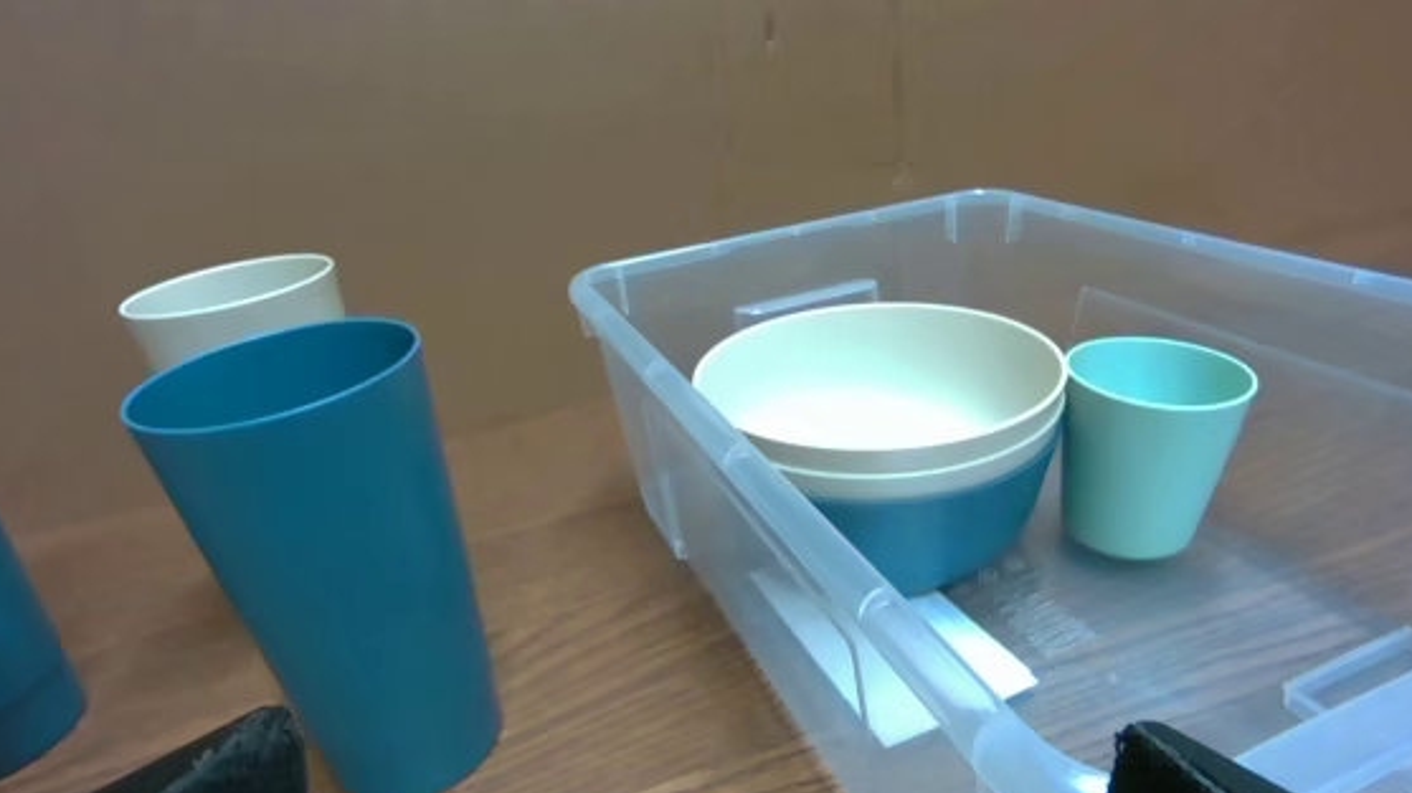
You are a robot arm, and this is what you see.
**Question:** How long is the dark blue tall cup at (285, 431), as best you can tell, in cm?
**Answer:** 18

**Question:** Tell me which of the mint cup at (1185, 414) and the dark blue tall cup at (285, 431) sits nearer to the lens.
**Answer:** dark blue tall cup

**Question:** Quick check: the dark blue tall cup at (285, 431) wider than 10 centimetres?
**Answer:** No.

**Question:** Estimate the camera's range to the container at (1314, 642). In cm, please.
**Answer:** 33

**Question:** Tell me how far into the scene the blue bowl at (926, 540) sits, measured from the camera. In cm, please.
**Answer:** 34

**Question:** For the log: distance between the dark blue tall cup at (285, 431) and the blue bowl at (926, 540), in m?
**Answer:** 0.24

